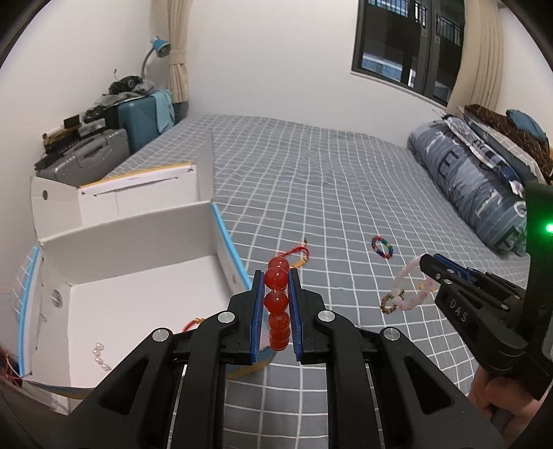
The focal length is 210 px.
Question: If you measured straight from the spot at pixel column 113, row 330 to the box at column 138, row 241 with a ruler, what would you get?
Answer: 15.3 centimeters

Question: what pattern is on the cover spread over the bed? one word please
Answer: checked

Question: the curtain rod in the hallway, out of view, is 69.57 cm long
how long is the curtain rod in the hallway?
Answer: 69.57 cm

Question: Kindly provide the distance between the spot at pixel column 348, row 155 and the spot at pixel column 156, row 210.
Answer: 90.9 centimeters

Question: Depth reading at the spot at pixel column 348, row 155?
Answer: 94.5 centimeters

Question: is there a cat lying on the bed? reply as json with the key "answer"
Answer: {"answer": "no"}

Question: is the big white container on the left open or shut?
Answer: it's open.

Question: The spot at pixel column 269, row 281 and the spot at pixel column 113, row 330: which one is nearer to the camera?
Answer: The spot at pixel column 269, row 281

